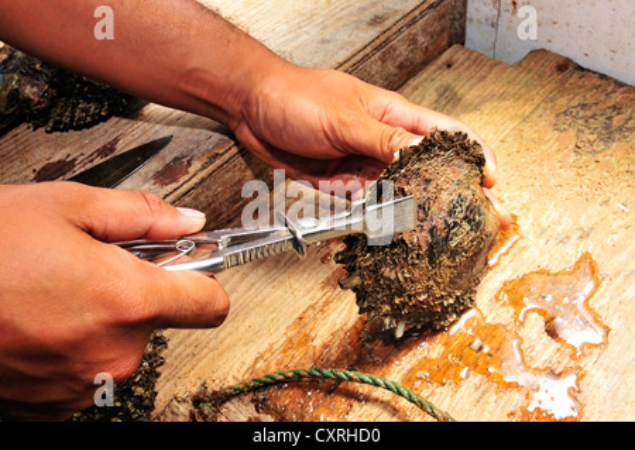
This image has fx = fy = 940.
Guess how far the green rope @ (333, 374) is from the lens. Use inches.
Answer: 17.8 inches
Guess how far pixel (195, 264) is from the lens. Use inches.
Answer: 16.0 inches
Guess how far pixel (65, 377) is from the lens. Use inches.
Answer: 15.4 inches
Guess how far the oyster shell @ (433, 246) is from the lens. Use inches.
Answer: 17.3 inches
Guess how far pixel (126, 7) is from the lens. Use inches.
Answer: 19.6 inches
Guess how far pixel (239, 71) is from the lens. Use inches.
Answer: 20.3 inches
